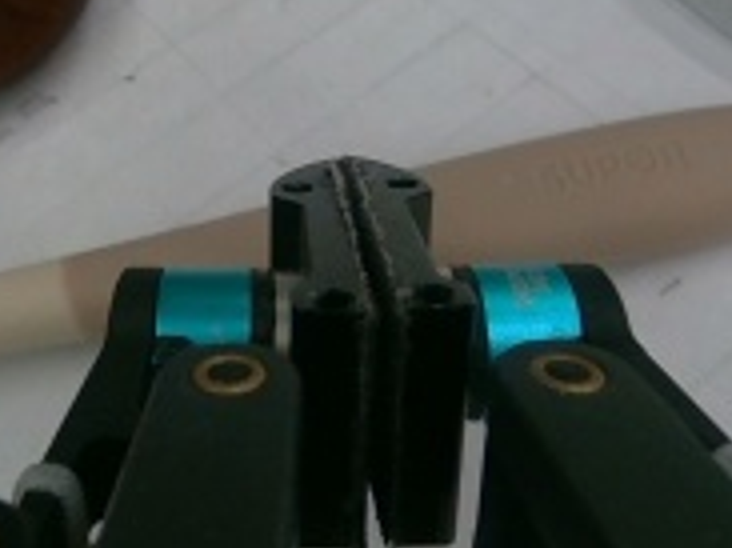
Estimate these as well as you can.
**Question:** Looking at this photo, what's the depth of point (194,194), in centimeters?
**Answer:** Roughly 16.3 cm from the viewpoint.

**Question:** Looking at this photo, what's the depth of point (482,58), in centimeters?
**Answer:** Roughly 17.3 cm from the viewpoint.

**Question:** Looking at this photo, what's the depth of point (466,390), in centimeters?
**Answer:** Roughly 7.8 cm from the viewpoint.

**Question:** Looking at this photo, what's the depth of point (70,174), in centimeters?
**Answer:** Roughly 16.7 cm from the viewpoint.

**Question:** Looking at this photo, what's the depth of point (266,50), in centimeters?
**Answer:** Roughly 17.8 cm from the viewpoint.

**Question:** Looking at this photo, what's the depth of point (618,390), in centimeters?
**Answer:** Roughly 7.1 cm from the viewpoint.

